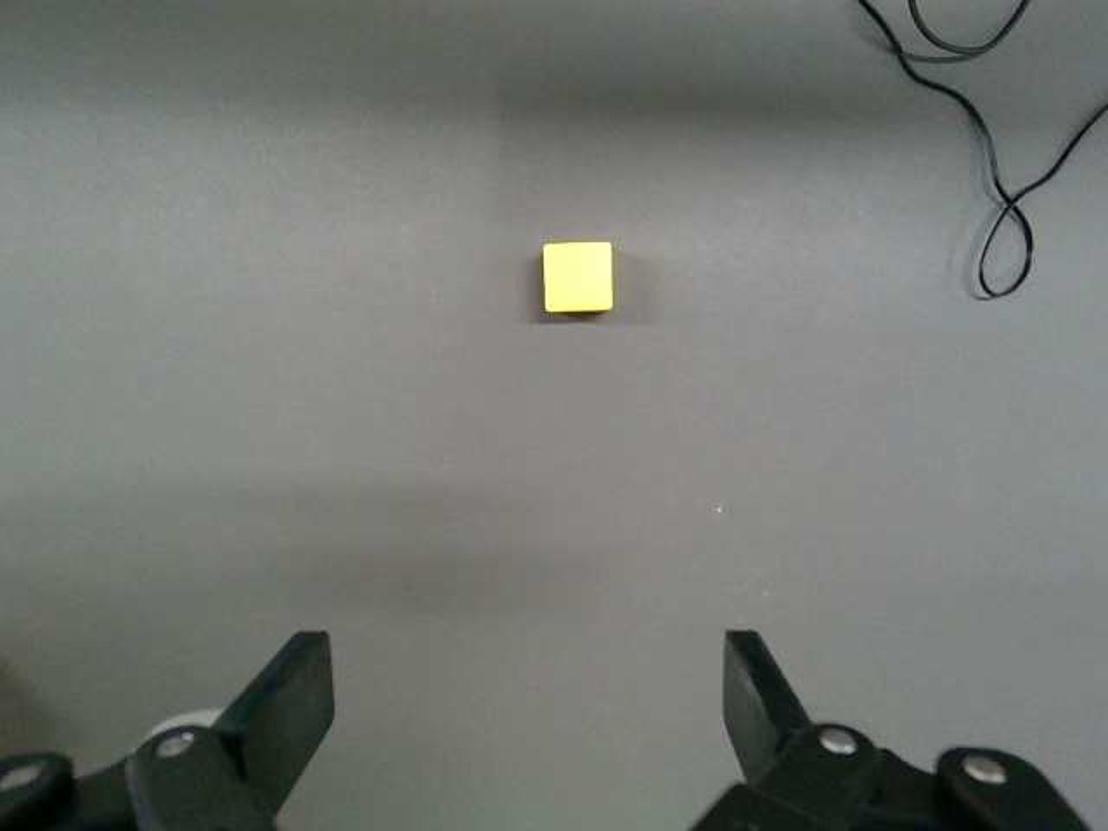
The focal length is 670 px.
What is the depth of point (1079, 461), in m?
0.549
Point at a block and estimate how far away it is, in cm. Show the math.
Position in the image: (575, 267)
Edges: (544, 277), (611, 277)
Apparent size = 611 - 544 = 67 px
Actual size ≈ 5.0 cm
Distance = focal length × actual size / apparent size = 670 × 5.0 / 67 = 50.0 cm
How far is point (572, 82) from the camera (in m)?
0.521
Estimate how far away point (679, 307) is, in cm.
54.4
